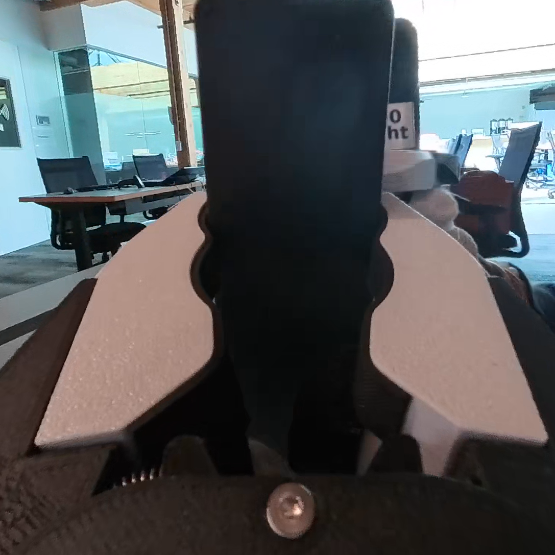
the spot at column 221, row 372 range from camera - 3.0 inches.
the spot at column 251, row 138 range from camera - 3.8 inches.
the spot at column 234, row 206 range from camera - 4.1 inches.
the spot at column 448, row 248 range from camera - 3.8 inches.
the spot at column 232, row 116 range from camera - 3.7 inches.
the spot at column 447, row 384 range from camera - 2.7 inches.
